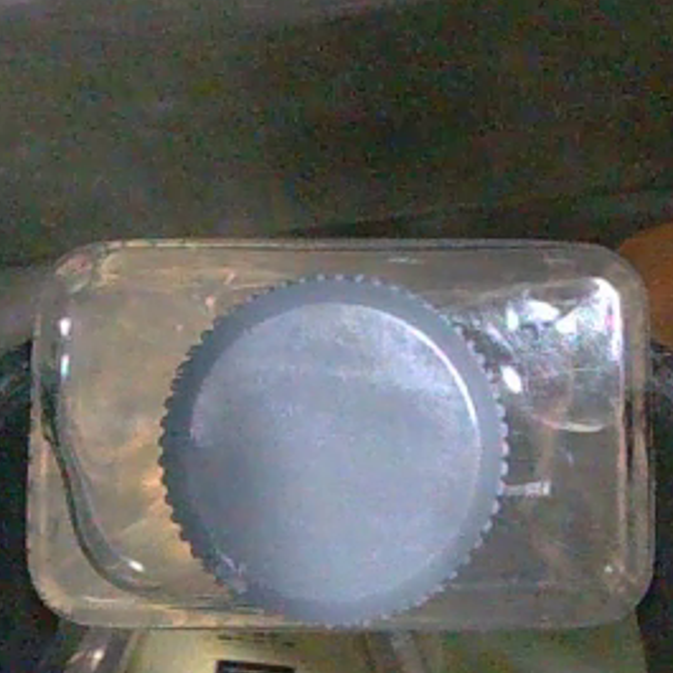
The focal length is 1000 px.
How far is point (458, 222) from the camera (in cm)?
26.6
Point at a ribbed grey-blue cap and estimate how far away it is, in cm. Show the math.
Pixel: (333, 435)
Edges: (333, 278), (333, 623)
Apparent size = 623 − 278 = 345 px
True size ≈ 3.2 cm
Distance from the camera = focal length × true size ÷ apparent size = 1000 × 3.2 ÷ 345 = 9.3 cm
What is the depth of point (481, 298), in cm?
11.2
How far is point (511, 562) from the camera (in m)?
0.107
